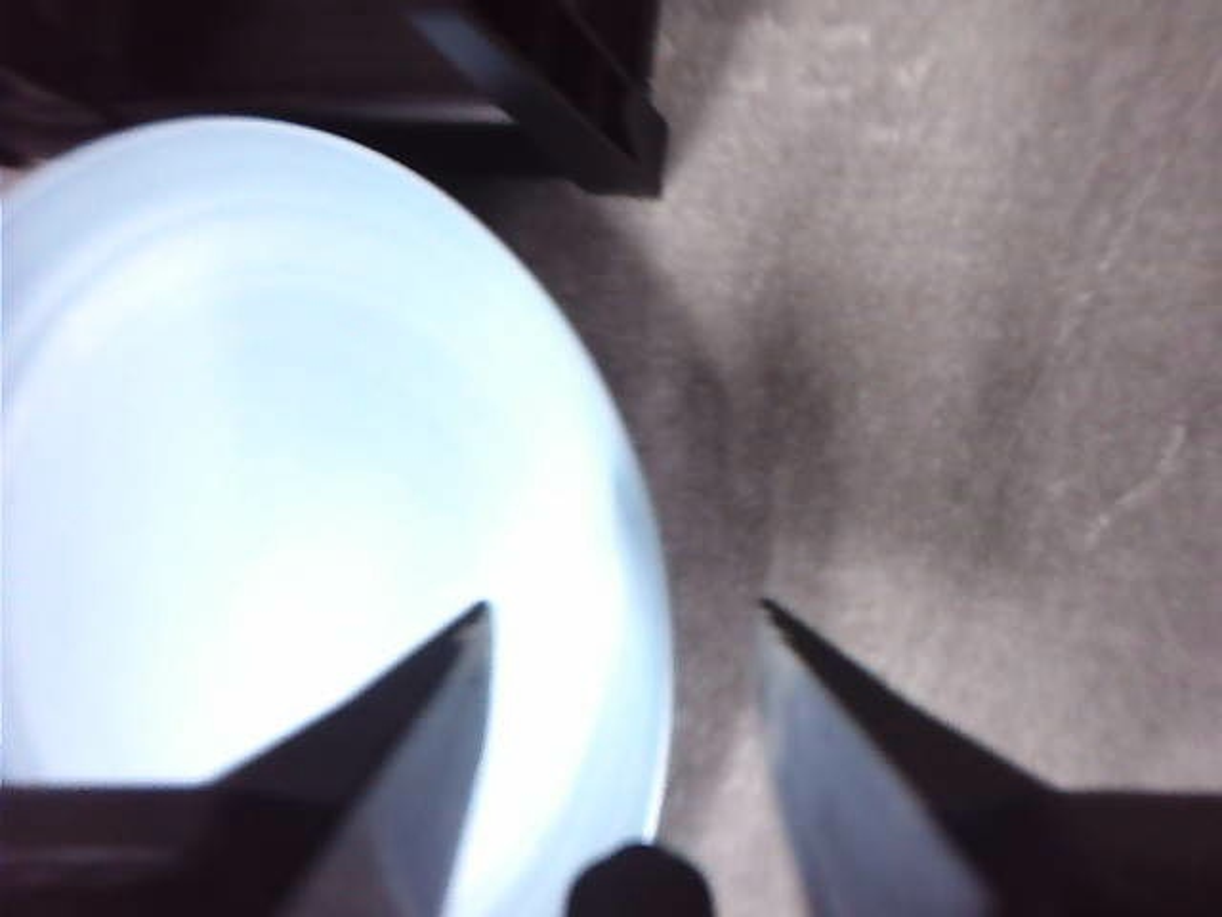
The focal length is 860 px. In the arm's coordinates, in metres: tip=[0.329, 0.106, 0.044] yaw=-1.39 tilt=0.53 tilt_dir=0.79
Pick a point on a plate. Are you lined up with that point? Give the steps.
Plate: at (308, 425)
Going straight down, the gripper lands at: (663, 606)
Gap right in the picture ≈ -0.085 m
Gap up in the picture ≈ 0.035 m
Picture right, in the arm's axes = (cos(yaw), sin(yaw)) = (cos(-1.39), sin(-1.39)) = (0.180, -0.984)
Picture up, in the arm's axes = (-sin(yaw), cos(yaw)) = (0.984, 0.180)
Move = gap right × picture right + gap up × picture up = -0.085 × (0.180, -0.984) + 0.035 × (0.984, 0.180) = (0.019, 0.090) m
New position = tip + move = (0.329, 0.106) + (0.019, 0.090) = (0.348, 0.196) m
Length of the move = √(0.019² + 0.090²) = 0.092 m
Lined up (within 0.02 m)? 0.092 ≥ 0.02, so no
